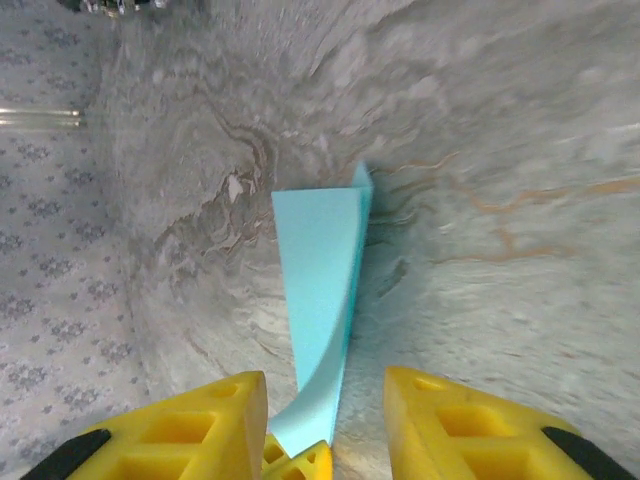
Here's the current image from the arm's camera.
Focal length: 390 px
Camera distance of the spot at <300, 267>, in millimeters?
about 216 mm
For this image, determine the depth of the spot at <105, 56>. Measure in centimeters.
about 53.3 cm
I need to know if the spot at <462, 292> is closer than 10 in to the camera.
yes
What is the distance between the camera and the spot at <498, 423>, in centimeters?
about 6.7 cm
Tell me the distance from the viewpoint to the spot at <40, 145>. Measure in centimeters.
about 73.4 cm
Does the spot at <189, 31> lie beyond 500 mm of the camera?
no
